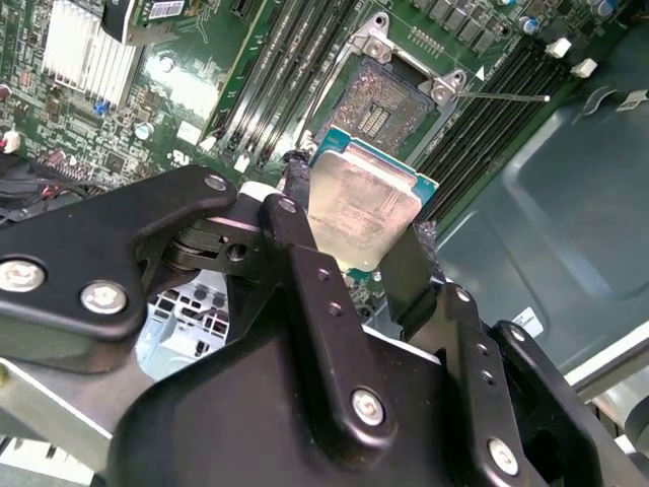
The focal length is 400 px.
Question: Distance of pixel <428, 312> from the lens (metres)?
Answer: 0.123 m

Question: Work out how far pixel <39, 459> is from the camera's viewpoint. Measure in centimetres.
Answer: 52.5 cm

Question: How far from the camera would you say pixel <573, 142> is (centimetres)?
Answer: 22.6 cm

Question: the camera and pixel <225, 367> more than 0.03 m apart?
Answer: yes

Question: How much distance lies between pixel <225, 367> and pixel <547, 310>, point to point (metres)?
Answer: 0.172 m

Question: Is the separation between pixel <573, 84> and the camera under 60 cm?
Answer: yes

